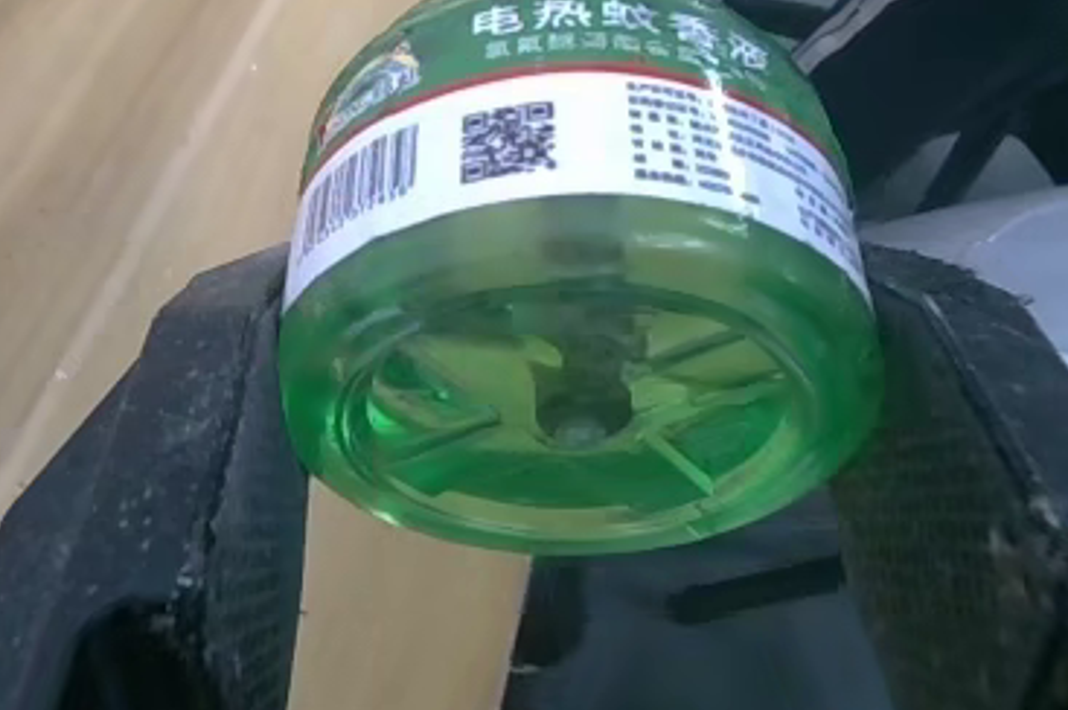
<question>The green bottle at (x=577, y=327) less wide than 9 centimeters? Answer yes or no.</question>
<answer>Yes</answer>
